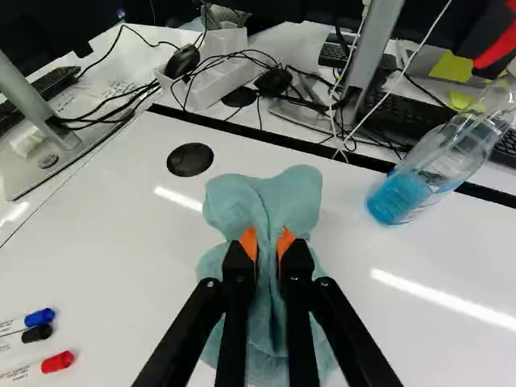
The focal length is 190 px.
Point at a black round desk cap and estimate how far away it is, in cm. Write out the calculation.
Position in the image: (189, 160)
Opposite edges: (169, 170), (210, 149)
Size in the image = √((210 − 169)² + (170 − 149)²) = 46 px
Real size ≈ 8.8 cm
Depth = focal length × real size ÷ size in the image = 190 × 8.8 ÷ 46 = 36.3 cm
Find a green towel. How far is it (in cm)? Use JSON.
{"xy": [240, 201], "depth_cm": 16.9}
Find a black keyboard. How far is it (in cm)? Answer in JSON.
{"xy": [54, 82], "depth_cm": 55.5}
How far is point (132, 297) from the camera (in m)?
0.251
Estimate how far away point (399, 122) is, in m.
0.378
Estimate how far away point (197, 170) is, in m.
0.362
